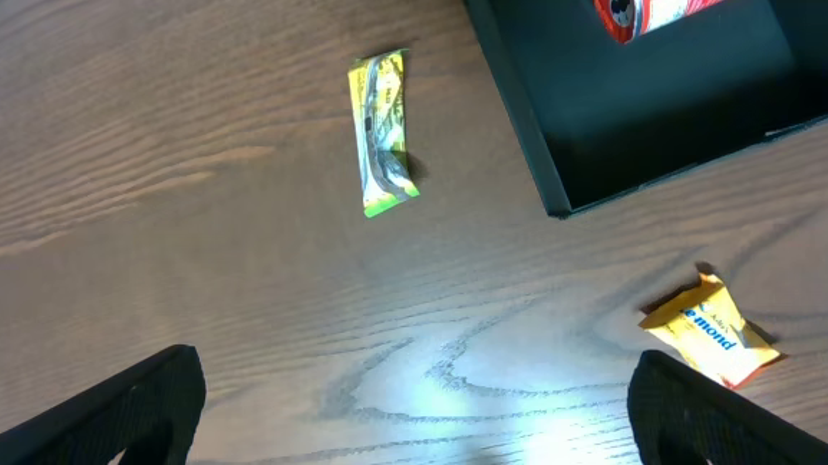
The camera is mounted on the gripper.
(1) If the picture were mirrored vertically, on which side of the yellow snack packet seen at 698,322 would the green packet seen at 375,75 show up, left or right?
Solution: Left
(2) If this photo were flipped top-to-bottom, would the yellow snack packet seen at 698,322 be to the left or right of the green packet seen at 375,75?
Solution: Right
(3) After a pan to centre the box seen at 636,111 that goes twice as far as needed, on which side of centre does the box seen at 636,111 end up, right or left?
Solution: Left
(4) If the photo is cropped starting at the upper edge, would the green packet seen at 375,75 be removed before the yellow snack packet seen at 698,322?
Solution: Yes
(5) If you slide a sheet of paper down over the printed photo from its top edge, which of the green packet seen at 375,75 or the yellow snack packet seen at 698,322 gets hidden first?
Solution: The green packet
